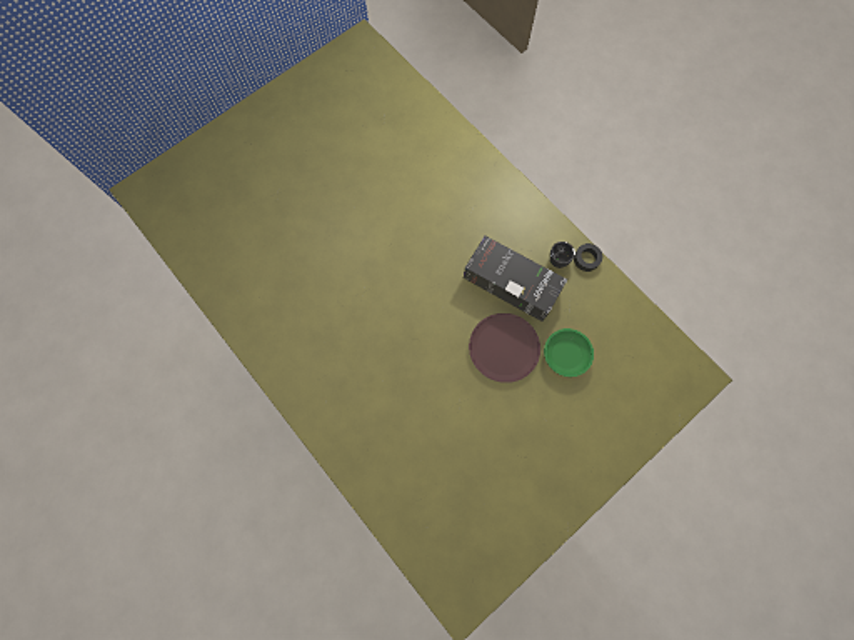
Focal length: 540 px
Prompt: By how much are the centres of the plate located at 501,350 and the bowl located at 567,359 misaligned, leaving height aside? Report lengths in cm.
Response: 11.9

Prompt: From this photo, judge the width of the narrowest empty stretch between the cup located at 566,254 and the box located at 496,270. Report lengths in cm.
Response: 3.2

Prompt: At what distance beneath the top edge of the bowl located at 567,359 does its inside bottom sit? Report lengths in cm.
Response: 1.8

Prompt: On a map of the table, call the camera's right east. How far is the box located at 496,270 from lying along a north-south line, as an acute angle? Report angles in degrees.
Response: 58

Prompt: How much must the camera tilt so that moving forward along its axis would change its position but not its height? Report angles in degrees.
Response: 74

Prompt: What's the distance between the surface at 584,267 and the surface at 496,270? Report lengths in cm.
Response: 18.6

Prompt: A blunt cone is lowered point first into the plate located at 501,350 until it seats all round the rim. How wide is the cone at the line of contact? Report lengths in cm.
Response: 13.1

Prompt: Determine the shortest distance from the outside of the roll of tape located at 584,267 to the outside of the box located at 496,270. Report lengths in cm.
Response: 6.0

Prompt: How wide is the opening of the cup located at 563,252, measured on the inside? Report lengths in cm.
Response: 4.1

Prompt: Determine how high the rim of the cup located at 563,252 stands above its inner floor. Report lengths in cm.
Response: 2.8

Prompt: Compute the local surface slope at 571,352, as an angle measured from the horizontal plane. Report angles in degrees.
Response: 1

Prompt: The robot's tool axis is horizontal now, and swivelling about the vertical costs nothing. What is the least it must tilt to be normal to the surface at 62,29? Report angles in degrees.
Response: 0

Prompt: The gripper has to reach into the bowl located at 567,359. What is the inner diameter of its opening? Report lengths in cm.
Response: 8.4

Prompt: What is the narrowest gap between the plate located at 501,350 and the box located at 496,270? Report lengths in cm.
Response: 1.6

